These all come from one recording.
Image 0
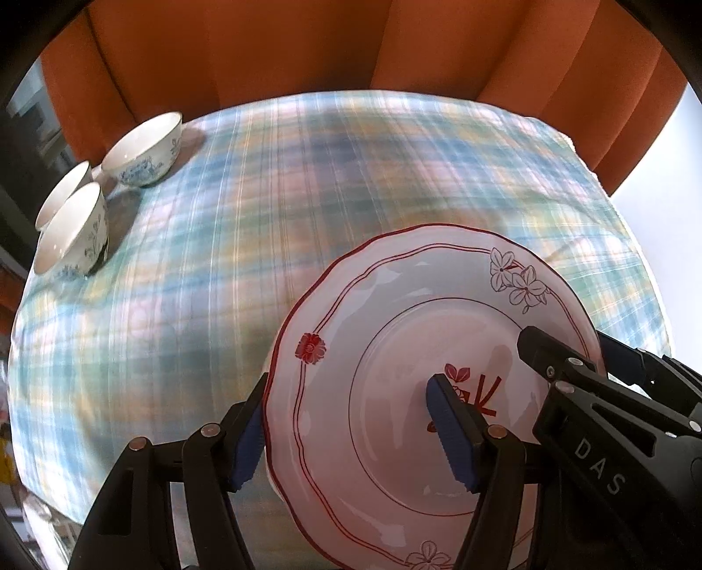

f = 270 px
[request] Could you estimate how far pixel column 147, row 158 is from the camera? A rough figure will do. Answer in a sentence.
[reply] The depth is 0.20 m.
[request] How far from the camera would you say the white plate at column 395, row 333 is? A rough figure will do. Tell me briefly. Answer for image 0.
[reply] 0.13 m.
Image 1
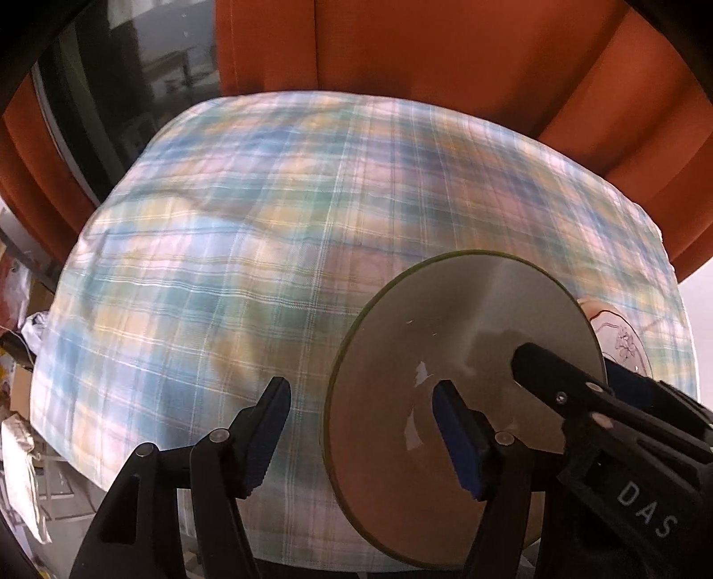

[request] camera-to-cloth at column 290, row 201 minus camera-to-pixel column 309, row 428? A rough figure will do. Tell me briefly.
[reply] Looks like 0.08 m.
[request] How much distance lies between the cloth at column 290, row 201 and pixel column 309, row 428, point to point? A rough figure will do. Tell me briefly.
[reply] 0.20 m
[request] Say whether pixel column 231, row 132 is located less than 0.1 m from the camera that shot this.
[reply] Nope
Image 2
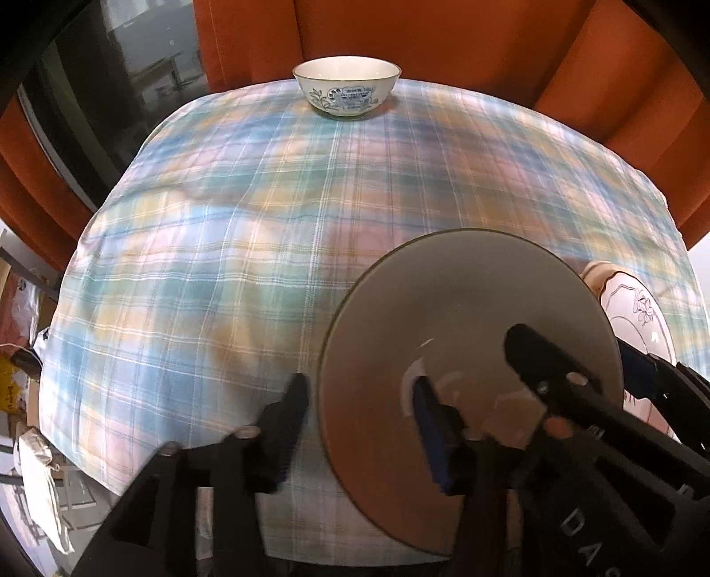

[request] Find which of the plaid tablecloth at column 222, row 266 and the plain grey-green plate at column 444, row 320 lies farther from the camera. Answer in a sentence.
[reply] The plaid tablecloth is deeper.
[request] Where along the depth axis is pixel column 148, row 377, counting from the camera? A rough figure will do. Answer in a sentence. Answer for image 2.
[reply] It's 0.15 m away.
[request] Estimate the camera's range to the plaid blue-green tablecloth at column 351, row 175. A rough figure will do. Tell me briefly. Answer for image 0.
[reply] Maybe 0.27 m.
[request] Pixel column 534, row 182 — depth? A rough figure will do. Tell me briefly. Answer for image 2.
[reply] Approximately 0.25 m.
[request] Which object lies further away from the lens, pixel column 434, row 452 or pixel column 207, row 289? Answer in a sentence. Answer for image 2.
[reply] Pixel column 207, row 289 sits farther back.
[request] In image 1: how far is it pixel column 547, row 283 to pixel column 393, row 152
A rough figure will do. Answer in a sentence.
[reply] That's roughly 0.27 m.
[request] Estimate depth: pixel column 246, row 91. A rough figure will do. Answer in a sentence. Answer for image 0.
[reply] It's 0.32 m away.
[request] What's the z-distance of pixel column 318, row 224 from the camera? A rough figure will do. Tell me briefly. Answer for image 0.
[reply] About 0.24 m from the camera.
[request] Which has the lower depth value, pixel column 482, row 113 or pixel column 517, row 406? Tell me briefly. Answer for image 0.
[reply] Looks like pixel column 517, row 406.
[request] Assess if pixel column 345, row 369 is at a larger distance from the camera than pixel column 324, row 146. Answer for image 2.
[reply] Nope
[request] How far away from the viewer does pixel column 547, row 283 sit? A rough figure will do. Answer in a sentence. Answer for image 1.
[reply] Its depth is about 0.10 m.
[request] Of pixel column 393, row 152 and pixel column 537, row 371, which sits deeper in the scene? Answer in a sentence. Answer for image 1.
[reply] Pixel column 393, row 152, it's more distant.
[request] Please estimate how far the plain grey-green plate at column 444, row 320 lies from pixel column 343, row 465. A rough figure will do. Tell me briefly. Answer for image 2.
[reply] Around 0.08 m.
